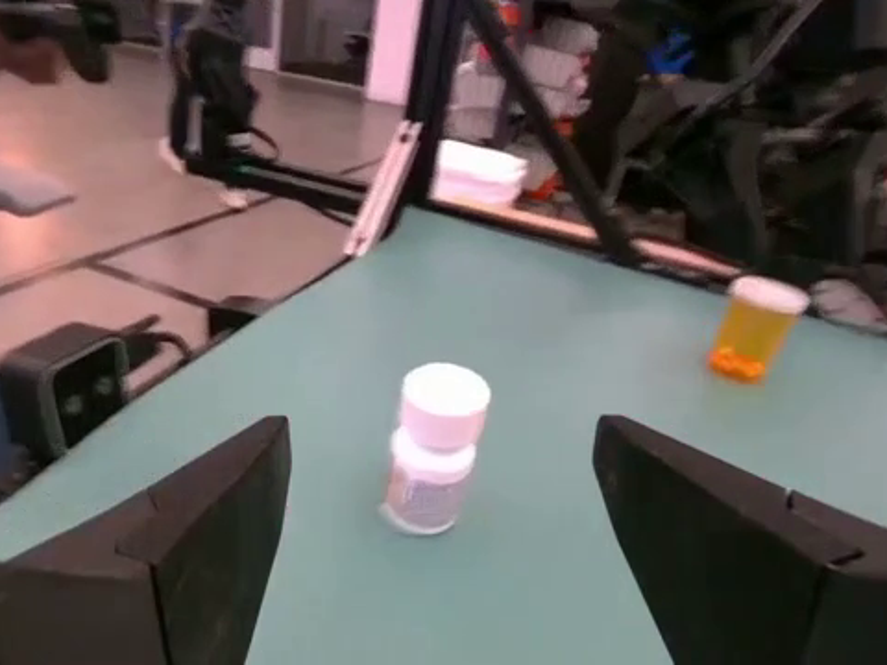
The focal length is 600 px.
(1) If the image were displayed upside down on a monitor, which of the Excedrin bottle seen at (437,449) or the orange bottle seen at (754,329) would a viewer see further down the screen?
Solution: The orange bottle.
(2) If you cut the photo in half but wanted to keep the orange bottle seen at (754,329), which half would you throw away, left or right?
Solution: Left.
(3) Which direction, right or left from the camera's perspective, does the Excedrin bottle seen at (437,449) travel if someone pushes it directly toward the orange bottle seen at (754,329)?
Solution: Right.
